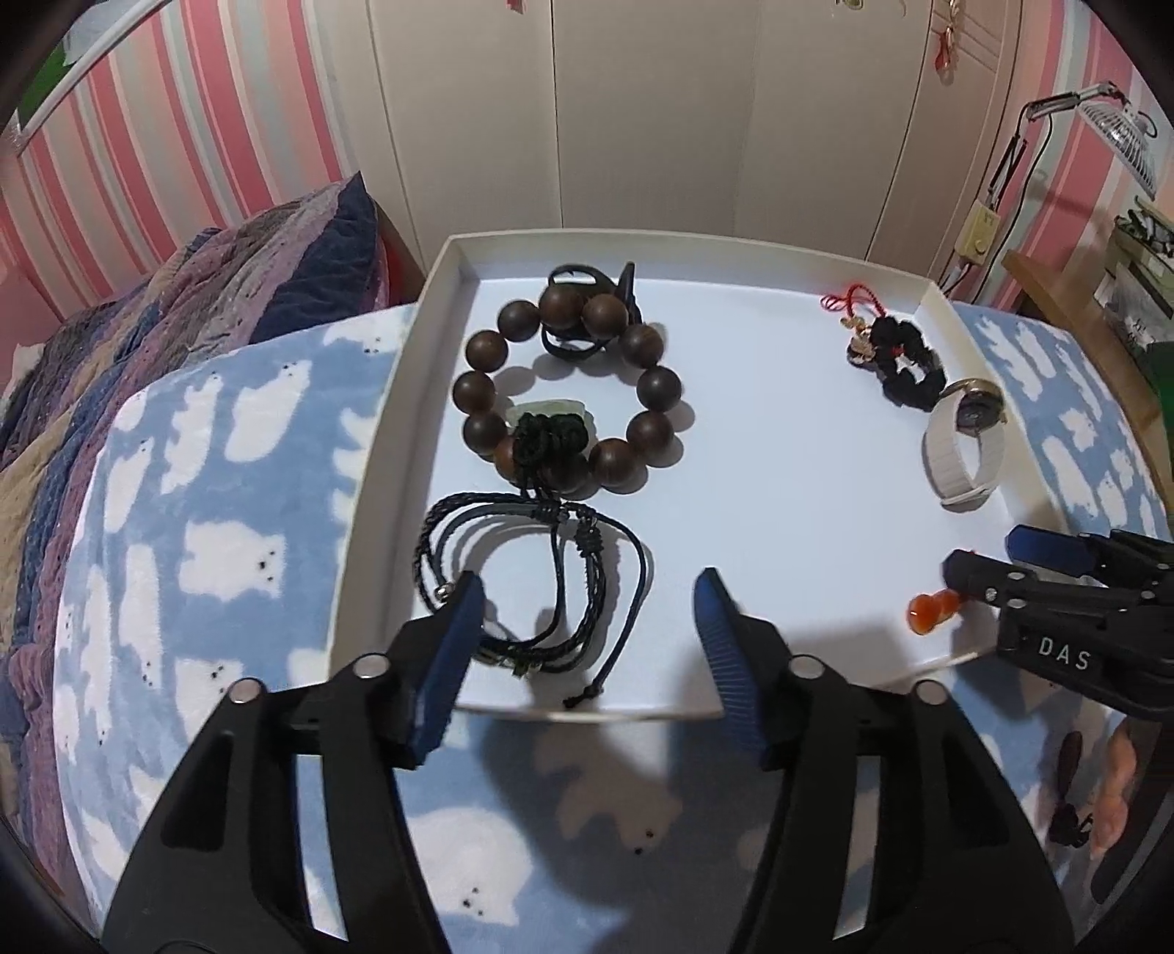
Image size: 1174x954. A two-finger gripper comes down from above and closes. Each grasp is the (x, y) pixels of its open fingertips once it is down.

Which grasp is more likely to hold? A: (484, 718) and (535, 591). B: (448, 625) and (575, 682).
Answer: A

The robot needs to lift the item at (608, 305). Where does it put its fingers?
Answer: [[493, 573], [555, 402]]

